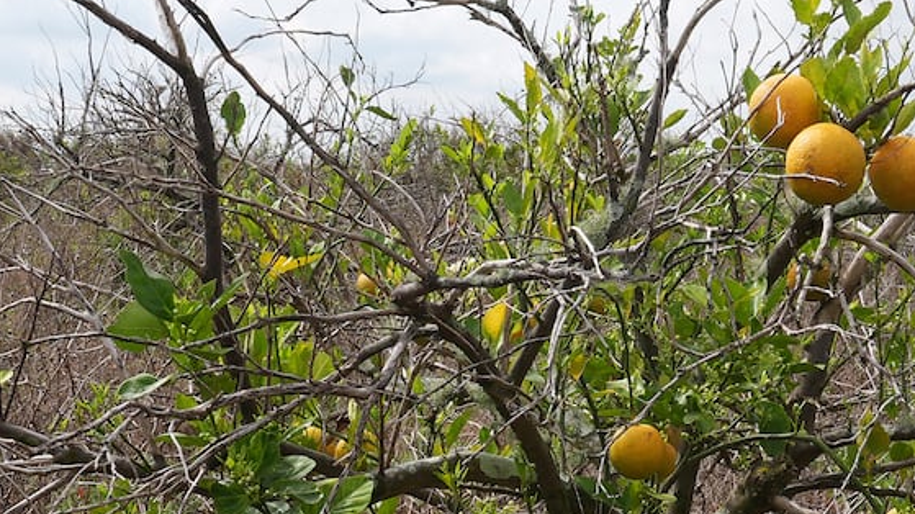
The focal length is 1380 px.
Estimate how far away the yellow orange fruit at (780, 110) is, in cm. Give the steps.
Edges: (784, 73), (784, 148)
True size ≈ 9.2 cm
Size in pixels = 148 − 73 = 75 px
Distance from the camera = focal length × true size ÷ size in pixels = 1380 × 9.2 ÷ 75 = 169.3 cm
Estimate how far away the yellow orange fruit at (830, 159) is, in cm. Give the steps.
Edges: (825, 122), (825, 206)
True size ≈ 9.2 cm
Size in pixels = 206 − 122 = 84 px
Distance from the camera = focal length × true size ÷ size in pixels = 1380 × 9.2 ÷ 84 = 151.1 cm
